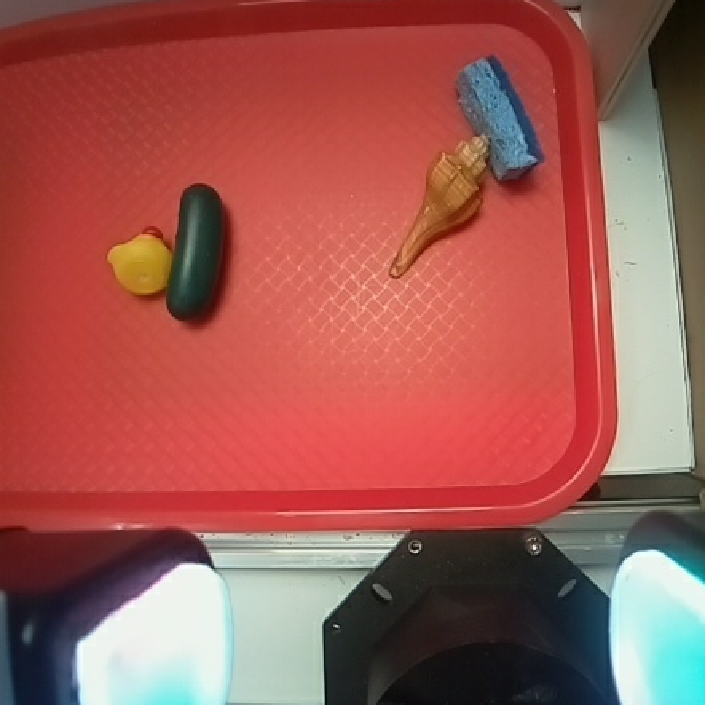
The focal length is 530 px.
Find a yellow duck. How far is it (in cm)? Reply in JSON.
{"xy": [139, 263], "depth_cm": 28.3}
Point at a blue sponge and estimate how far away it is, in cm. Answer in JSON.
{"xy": [496, 118], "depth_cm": 28.2}
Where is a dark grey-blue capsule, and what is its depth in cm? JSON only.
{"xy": [200, 251], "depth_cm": 28.2}
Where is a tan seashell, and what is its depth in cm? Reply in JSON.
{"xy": [441, 211], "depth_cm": 28.9}
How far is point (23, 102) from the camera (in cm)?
30.7
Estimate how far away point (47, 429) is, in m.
0.293
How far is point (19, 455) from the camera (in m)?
0.292
